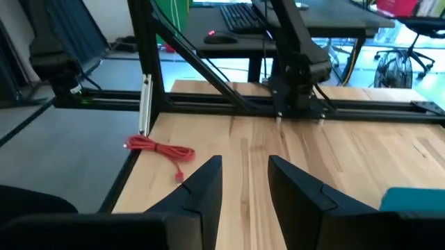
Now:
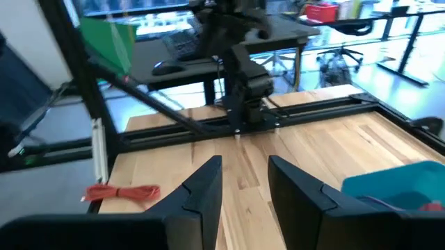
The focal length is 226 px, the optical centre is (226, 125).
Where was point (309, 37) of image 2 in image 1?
[379, 30]
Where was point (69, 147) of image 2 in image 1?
[119, 96]
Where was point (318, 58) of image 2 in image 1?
[377, 57]
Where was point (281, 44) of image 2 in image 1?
[345, 32]
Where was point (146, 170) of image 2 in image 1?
[184, 132]
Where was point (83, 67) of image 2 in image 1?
[145, 21]
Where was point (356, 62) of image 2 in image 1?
[422, 68]
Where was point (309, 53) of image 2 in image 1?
[369, 50]
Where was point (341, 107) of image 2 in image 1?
[398, 112]
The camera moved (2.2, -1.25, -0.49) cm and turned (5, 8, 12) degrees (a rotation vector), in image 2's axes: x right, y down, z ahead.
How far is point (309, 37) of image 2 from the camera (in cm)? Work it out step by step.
Match in image 1: (379, 30)
Lens distortion: small
Corrected for the turn = (379, 30) rotated by (-5, -8, -12) degrees = (315, 35)
Disparity in x = 315 - 309 = 6 px, too small to triangulate
Depth by eye: about 90.0 cm
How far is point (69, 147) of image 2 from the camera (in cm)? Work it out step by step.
Match in image 1: (119, 96)
Lens distortion: small
Corrected for the turn = (119, 96) rotated by (-5, -8, -12) degrees = (76, 142)
Disparity in x = 76 - 69 = 7 px, too small to triangulate
Depth by eye: about 57.6 cm
